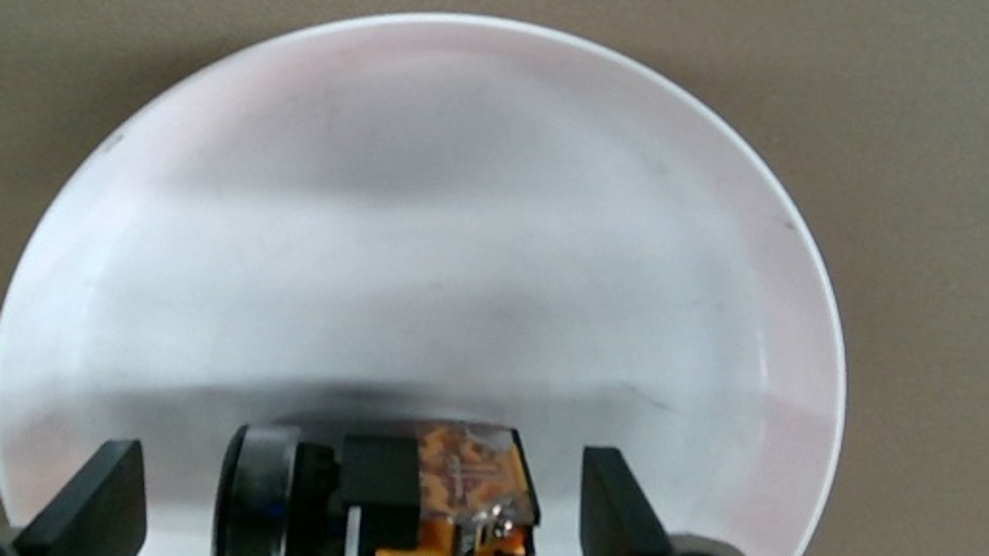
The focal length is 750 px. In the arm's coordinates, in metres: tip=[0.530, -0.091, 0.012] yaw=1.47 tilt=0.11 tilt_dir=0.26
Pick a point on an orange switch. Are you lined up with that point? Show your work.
Orange switch: pixel (414, 518)
Spot straight below the gripper: (369, 464)
Gap right in the picture: about 0.009 m
Gap up in the picture: about -0.002 m
Picture right, in the arm's axes = (cos(yaw), sin(yaw)) = (cos(1.47), sin(1.47)) = (0.101, 0.995)
Picture up, in the arm's axes = (-sin(yaw), cos(yaw)) = (-0.995, 0.101)
Move = gap right * picture right + gap up * picture up = 0.009 * (0.101, 0.995) + (-0.002) * (-0.995, 0.101) = (0.003, 0.009) m
Goal = tip + move = (0.530, -0.091) + (0.003, 0.009) = (0.533, -0.082) m
Distance to move = sqrt(0.003^2 + 0.009^2) = 0.009 m
Lined up (within 0.02 m)? 0.009 < 0.02, so yes
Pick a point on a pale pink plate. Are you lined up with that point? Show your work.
Pale pink plate: pixel (414, 208)
Spot straight below the gripper: (369, 464)
Gap right in the picture: about 0.011 m
Gap up in the picture: about 0.054 m
Picture right, in the arm's axes = (cos(yaw), sin(yaw)) = (cos(1.47), sin(1.47)) = (0.101, 0.995)
Picture up, in the arm's axes = (-sin(yaw), cos(yaw)) = (-0.995, 0.101)
Move = gap right * picture right + gap up * picture up = 0.011 * (0.101, 0.995) + 0.054 * (-0.995, 0.101) = (-0.053, 0.016) m
Goal = tip + move = (0.530, -0.091) + (-0.053, 0.016) = (0.477, -0.075) m
Distance to move = sqrt((-0.053)^2 + 0.016^2) = 0.055 m
Lined up (within 0.02 m)? 0.055 >= 0.02, so no
